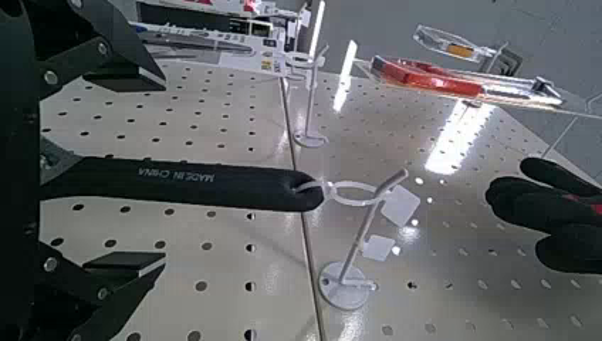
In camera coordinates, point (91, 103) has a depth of 12.0 inches.
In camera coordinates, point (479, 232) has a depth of 10.7 inches.
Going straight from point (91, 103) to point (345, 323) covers 12.2 inches.
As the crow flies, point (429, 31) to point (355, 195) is 12.3 inches.
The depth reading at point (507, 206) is 7.4 inches.
